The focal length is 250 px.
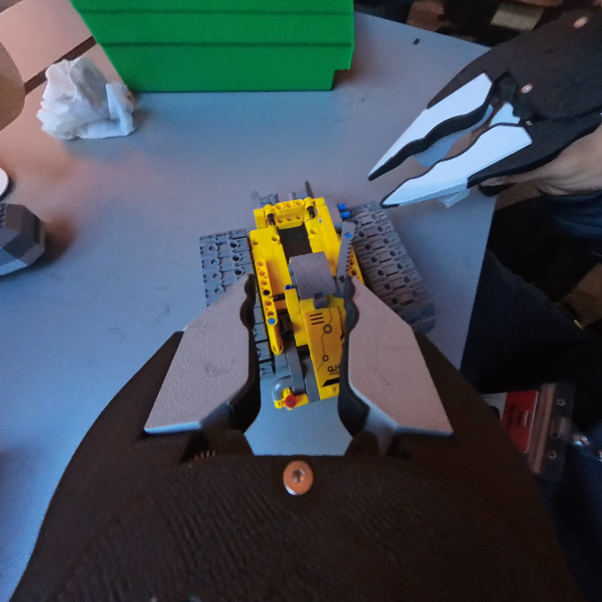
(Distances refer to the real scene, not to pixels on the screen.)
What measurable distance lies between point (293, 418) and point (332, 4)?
40.1 cm

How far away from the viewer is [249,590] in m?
0.038

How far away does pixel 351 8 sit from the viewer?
262mm

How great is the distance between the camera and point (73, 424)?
19.1 cm

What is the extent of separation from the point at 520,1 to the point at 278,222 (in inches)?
22.06

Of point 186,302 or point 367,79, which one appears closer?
point 186,302

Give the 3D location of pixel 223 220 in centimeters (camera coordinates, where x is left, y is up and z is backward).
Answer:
(8.0, 8.4, -26.3)

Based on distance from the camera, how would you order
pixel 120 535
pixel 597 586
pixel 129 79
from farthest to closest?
pixel 129 79 → pixel 597 586 → pixel 120 535

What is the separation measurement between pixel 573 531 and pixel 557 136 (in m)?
0.272

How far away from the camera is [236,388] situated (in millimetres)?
72

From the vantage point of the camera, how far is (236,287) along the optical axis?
0.118 metres

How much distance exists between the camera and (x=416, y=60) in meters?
0.374

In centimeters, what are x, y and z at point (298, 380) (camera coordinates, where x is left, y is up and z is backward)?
(0.2, -5.1, -16.1)

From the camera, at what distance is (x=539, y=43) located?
170 mm

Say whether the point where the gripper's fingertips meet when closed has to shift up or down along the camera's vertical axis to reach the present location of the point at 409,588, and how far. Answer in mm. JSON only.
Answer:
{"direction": "down", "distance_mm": 58}

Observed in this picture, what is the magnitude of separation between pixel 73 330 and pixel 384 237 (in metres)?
0.273

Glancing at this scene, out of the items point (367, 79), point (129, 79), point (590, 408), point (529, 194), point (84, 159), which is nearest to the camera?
point (590, 408)

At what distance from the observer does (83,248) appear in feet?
0.804

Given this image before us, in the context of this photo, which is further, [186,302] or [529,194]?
[529,194]

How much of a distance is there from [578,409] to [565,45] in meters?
0.268

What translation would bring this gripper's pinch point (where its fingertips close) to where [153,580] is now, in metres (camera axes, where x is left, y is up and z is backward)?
(0.022, -0.057, 0.114)

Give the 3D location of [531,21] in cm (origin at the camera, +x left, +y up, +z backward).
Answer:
(-36.4, 44.1, -39.9)

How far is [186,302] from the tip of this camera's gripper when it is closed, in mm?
130

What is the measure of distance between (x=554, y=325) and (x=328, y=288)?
346 mm

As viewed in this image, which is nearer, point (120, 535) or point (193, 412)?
point (120, 535)

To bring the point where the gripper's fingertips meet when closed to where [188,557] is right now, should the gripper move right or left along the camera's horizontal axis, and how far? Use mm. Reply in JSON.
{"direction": "left", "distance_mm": 18}

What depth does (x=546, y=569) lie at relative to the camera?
42 mm
